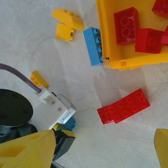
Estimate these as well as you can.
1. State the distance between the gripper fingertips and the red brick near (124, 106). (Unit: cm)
approx. 13.3 centimeters
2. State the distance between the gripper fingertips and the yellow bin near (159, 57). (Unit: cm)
approx. 9.8 centimeters
